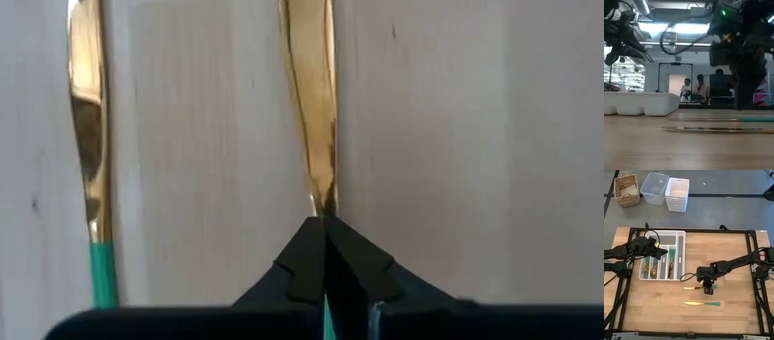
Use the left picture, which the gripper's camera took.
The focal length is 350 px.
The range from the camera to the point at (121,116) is 148 millimeters.
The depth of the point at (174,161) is 143 millimeters.
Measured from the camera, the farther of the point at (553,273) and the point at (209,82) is the point at (209,82).
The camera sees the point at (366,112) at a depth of 122 millimeters.
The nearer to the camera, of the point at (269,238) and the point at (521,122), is the point at (521,122).
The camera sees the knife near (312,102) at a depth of 123 millimeters.
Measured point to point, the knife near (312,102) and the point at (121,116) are 85 millimeters apart.
